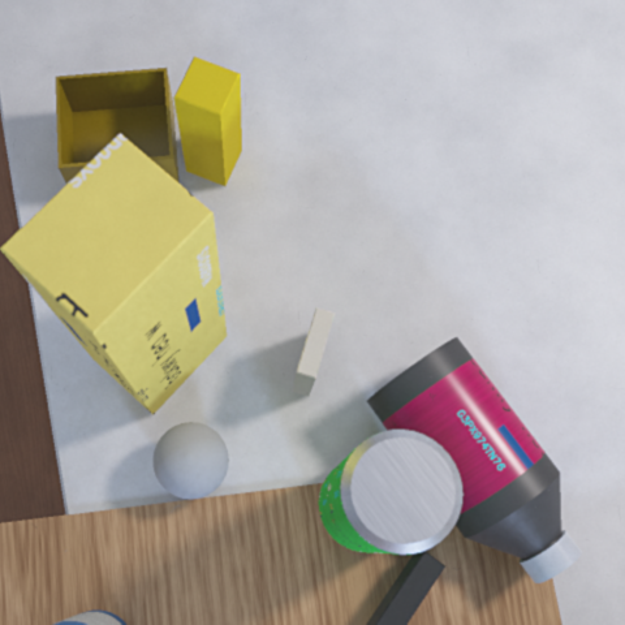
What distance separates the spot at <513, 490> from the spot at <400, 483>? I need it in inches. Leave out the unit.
3.9

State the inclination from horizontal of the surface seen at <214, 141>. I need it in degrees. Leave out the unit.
90

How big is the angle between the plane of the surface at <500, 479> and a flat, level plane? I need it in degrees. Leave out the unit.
10

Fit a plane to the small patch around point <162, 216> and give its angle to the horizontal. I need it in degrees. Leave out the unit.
0

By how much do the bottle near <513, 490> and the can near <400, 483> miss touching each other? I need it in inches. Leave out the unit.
0.2

